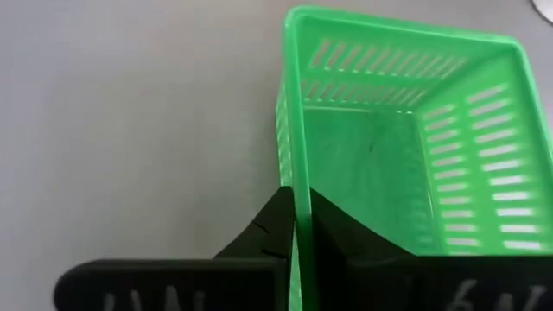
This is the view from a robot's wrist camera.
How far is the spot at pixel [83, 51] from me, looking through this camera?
12.7 cm.
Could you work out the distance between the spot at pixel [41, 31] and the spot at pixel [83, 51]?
I'd say 1.8 cm.
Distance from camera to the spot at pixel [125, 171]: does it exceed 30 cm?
no
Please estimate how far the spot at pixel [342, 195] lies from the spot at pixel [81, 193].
I get 12.8 cm.
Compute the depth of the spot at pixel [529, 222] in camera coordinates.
Estimated at 13.1 cm.
